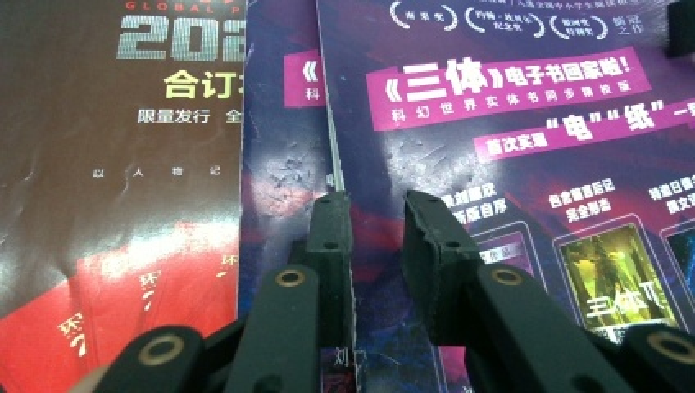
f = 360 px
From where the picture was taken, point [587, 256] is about 111 mm away.
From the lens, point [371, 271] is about 97 mm away.
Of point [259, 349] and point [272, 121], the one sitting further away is point [272, 121].
